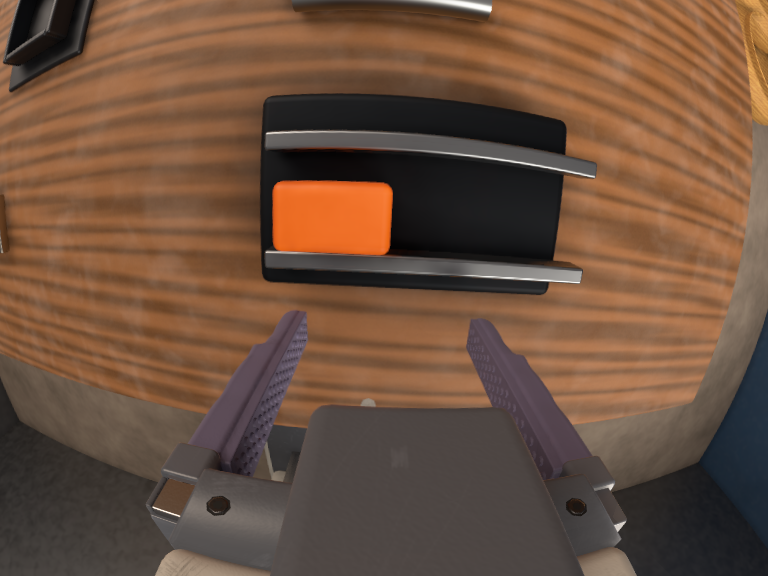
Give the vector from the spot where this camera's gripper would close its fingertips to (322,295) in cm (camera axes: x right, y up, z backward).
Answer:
(-4.7, 1.6, -7.6)

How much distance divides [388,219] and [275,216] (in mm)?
47

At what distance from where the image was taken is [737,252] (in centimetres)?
23.1

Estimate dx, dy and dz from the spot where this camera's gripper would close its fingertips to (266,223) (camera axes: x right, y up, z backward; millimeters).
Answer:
(-69, 58, -15)

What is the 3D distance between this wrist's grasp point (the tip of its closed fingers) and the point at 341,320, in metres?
0.089

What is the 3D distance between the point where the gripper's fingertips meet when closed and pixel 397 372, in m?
0.107

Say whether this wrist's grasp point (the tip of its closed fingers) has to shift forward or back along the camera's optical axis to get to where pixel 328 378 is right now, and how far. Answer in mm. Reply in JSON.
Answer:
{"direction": "forward", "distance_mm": 98}

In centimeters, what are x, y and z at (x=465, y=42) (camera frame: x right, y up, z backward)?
(5.6, 17.0, -18.7)

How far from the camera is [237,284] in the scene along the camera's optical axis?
241mm

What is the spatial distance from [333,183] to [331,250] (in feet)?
0.090

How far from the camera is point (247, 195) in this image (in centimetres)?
22.0

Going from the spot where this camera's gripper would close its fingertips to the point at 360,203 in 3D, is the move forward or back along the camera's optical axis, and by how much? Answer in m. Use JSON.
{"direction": "back", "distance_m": 0.036}

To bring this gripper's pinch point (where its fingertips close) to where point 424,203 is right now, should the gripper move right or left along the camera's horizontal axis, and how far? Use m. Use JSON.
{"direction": "right", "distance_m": 0.020}

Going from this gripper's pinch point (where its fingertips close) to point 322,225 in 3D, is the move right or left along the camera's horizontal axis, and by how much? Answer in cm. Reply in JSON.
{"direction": "left", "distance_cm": 2.7}

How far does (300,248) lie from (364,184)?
3.7 cm

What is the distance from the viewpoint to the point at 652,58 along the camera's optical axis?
179mm

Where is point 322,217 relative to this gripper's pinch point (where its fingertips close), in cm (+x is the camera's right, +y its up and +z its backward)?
(-2.7, 5.0, 3.4)

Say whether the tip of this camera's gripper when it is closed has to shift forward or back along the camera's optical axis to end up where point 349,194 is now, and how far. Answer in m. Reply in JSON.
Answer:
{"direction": "back", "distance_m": 0.037}

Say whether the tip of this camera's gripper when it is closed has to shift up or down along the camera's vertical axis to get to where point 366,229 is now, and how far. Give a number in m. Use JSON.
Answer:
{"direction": "up", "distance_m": 0.045}

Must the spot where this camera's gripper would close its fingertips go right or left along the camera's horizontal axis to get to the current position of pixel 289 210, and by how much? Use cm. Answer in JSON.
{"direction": "left", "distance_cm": 4.1}
